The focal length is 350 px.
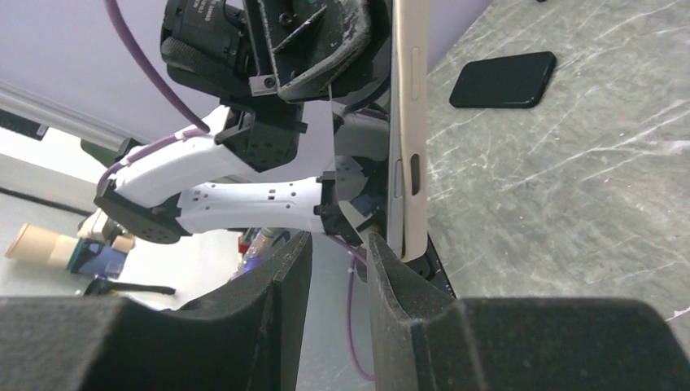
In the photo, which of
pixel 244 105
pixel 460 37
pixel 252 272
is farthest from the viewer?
pixel 460 37

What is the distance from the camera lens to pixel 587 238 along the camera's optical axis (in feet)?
1.112

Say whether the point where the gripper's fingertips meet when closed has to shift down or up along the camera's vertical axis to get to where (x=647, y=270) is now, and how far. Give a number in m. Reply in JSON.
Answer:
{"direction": "down", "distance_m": 0.045}

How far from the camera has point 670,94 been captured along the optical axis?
32.8 centimetres

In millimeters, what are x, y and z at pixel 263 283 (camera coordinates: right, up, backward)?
(-22, -22, -88)

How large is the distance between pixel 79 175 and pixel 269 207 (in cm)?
295.7

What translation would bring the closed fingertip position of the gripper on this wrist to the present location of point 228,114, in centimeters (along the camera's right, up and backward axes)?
(-11.3, 9.5, -19.1)

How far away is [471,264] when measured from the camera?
16.92 inches

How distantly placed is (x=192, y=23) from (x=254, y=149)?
119 millimetres

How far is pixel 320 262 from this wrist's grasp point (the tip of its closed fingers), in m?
0.557

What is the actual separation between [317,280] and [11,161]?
9.820ft

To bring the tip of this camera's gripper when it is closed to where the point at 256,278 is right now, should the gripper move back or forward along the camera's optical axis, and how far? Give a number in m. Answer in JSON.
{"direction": "back", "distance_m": 0.058}

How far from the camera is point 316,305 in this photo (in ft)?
2.138

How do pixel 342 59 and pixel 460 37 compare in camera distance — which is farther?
pixel 460 37

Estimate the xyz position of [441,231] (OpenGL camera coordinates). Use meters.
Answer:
(0.124, -0.052, -0.487)

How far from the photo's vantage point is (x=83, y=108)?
62.1cm

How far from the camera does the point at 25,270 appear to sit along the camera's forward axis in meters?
2.305

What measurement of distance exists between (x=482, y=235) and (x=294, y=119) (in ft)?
0.882

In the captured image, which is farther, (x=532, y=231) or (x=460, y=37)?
(x=460, y=37)

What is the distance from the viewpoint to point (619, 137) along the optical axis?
13.74 inches

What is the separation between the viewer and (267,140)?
321 mm

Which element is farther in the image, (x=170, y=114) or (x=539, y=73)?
(x=170, y=114)

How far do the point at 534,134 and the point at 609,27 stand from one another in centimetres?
14.3

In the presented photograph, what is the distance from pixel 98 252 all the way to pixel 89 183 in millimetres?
581

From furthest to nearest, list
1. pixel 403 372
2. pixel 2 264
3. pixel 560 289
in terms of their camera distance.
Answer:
pixel 2 264, pixel 560 289, pixel 403 372

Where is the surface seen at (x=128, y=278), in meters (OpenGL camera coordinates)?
(-1.536, -0.587, -2.417)

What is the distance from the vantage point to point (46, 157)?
2594 mm
